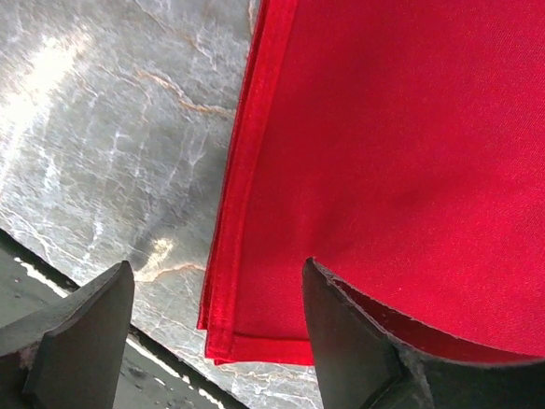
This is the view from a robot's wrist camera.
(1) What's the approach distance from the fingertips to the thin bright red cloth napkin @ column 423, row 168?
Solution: Approximately 1.0 inches.
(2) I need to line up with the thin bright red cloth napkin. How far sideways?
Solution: Roughly 2.9 inches right.
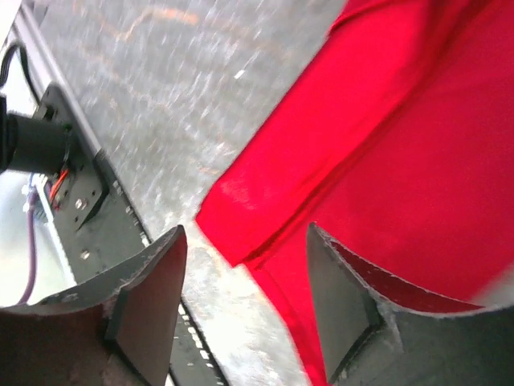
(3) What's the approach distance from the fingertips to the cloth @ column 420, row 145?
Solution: Approximately 2.4 inches.
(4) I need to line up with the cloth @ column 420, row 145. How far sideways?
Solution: Roughly 3.8 inches right.
